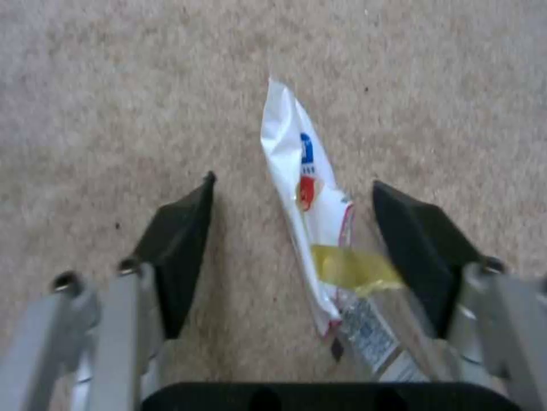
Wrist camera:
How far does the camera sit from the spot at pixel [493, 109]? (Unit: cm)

17.2

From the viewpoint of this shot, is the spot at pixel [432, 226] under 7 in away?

yes

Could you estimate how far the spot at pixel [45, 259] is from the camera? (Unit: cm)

11.2

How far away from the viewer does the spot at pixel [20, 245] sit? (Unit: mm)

113

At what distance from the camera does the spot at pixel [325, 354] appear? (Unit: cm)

11.7

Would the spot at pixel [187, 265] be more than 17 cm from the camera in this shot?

no

